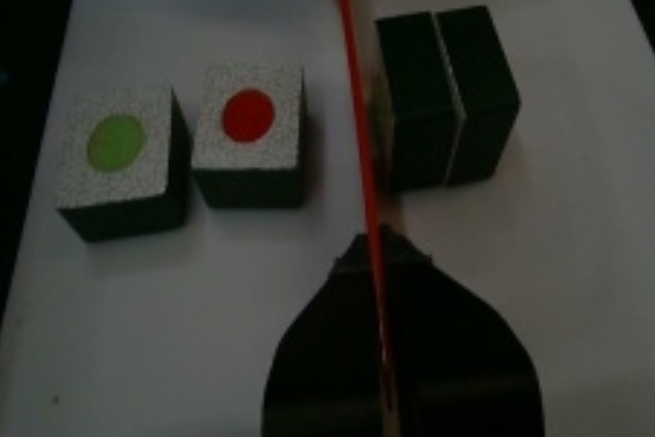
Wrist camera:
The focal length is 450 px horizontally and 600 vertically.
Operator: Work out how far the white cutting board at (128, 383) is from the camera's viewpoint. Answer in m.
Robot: 0.144 m
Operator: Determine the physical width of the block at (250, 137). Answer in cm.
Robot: 3.7 cm
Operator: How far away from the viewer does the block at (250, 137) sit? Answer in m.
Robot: 0.153 m
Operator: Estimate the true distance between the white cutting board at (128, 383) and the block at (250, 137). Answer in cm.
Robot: 7.2 cm
